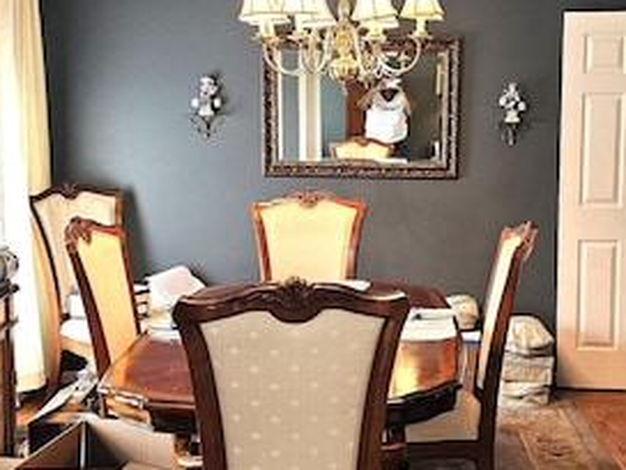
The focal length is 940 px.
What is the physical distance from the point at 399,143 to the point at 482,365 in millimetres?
2086

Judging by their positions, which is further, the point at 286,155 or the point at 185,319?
the point at 286,155

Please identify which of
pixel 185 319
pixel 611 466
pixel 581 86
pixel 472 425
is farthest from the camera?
pixel 581 86

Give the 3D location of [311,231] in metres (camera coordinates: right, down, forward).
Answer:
(0.00, -0.02, 4.18)

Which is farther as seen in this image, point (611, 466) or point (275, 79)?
point (275, 79)

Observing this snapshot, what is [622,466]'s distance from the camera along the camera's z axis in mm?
3944

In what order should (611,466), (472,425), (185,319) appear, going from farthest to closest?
(611,466) > (472,425) > (185,319)

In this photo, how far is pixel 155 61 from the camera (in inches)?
205

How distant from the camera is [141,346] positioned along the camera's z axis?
3.15m

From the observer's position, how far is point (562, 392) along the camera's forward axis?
16.5ft

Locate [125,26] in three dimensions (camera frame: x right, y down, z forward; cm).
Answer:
(-100, -113, 519)

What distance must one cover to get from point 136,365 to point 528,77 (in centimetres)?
299

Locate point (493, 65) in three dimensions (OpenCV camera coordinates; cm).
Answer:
(99, -93, 504)

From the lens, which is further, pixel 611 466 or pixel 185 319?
pixel 611 466

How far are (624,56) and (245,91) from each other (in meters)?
2.05

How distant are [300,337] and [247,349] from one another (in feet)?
0.40

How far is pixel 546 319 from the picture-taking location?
17.0 ft

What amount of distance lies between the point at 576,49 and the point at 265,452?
3361 mm

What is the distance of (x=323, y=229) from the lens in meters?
4.18

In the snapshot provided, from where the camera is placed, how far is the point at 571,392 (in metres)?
5.03

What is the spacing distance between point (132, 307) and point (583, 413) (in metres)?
2.38

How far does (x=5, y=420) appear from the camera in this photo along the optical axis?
3.68 meters

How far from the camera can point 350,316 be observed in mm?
2134
